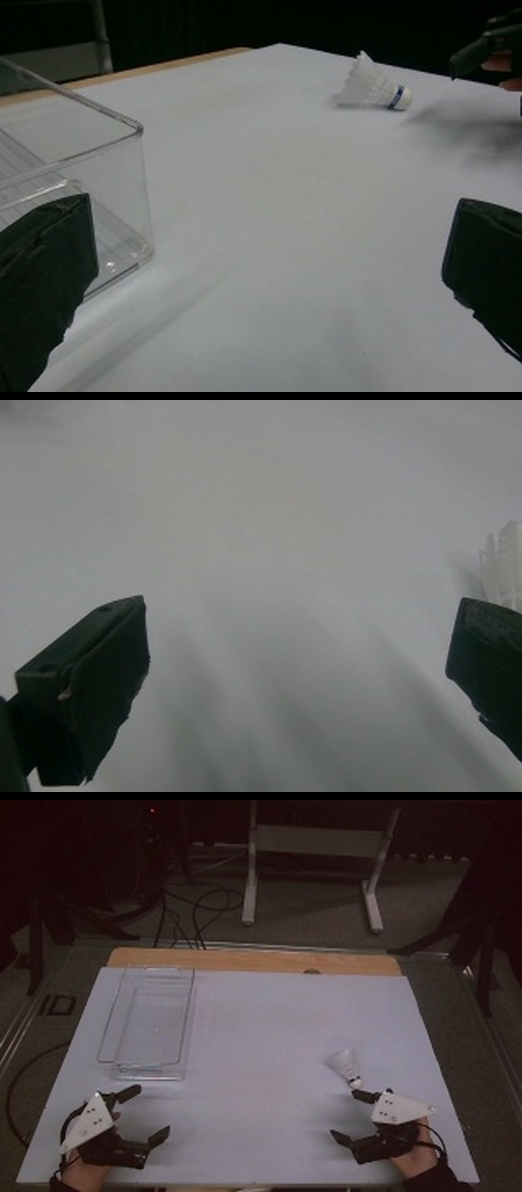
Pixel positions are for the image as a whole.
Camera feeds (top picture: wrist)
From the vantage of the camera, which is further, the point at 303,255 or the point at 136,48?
the point at 136,48

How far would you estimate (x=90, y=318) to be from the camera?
162 millimetres

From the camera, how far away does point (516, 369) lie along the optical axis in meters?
0.165

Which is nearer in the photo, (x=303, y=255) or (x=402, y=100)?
(x=303, y=255)

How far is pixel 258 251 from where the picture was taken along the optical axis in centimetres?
21.2

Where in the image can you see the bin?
[13,172]

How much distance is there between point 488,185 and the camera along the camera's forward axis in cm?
29.8

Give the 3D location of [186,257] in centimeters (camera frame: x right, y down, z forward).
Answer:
(-4.3, 3.5, 20.2)

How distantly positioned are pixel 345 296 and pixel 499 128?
333 millimetres

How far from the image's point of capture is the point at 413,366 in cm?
16.0

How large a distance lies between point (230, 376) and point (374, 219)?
147 millimetres

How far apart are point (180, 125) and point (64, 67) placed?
60.06 inches

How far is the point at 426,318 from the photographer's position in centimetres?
18.3

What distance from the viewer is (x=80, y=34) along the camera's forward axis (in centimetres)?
150.7

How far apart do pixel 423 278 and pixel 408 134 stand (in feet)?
0.674

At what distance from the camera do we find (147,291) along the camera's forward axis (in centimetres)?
17.9

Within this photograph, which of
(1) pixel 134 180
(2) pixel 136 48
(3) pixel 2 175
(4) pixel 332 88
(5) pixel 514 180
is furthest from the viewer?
(2) pixel 136 48

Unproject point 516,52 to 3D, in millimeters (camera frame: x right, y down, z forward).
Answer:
(249, -140, 362)

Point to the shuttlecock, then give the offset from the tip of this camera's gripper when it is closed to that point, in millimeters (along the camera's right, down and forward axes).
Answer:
(374, 83), offset (128, -136, 302)
